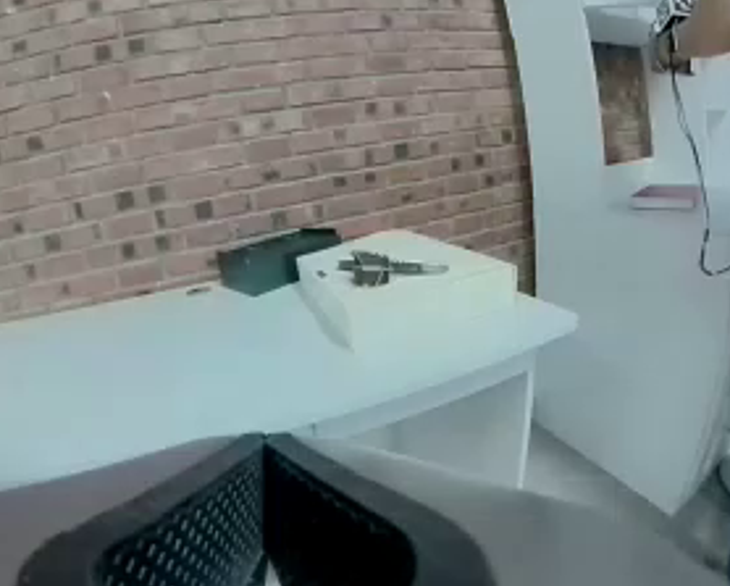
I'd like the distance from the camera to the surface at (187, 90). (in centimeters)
77.4
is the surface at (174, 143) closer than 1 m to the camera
Yes
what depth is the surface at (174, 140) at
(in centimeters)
79.3
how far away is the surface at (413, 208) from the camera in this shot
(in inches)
43.5
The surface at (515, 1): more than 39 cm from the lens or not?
Yes
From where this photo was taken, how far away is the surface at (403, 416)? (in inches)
17.0
